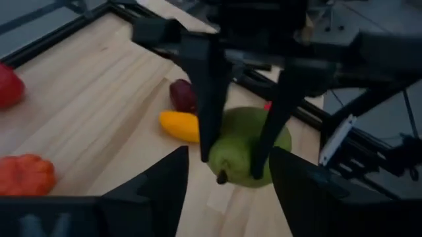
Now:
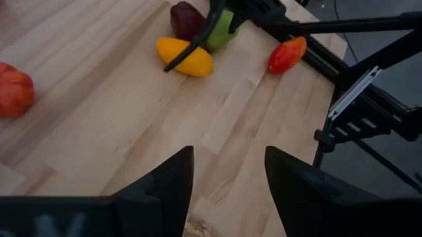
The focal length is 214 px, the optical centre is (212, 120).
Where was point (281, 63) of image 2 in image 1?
hidden
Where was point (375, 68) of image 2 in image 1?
[350, 116]
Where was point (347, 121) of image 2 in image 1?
[338, 162]
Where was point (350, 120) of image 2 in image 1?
[340, 162]
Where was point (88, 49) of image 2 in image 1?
[99, 128]
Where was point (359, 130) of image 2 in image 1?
[351, 170]
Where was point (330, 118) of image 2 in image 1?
[322, 164]
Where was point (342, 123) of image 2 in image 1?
[334, 165]
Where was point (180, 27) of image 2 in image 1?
[179, 101]
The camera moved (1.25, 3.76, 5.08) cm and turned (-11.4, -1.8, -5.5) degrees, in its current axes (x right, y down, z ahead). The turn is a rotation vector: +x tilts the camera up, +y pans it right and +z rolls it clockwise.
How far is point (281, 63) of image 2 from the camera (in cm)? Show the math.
Same point in image 1: hidden, so can't triangulate
Estimated depth: about 48.7 cm
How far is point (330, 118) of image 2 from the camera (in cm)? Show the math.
Same point in image 1: (322, 164)
Lens distortion: small
Without the rotation = (322, 164) rotated by (11.4, 1.8, 5.5) degrees = (325, 132)
Shift in y = 132 - 118 = 14 px
Pixels from centre = 132 - 120 = 12 px
Depth = (focal length * move down - pixels from centre * move ahead) / shift = (214 * 3.76 - 12 * 5.08) / 14 = (804.64 - 60.96) / 14 = 743.68 / 14 = 53.1 cm
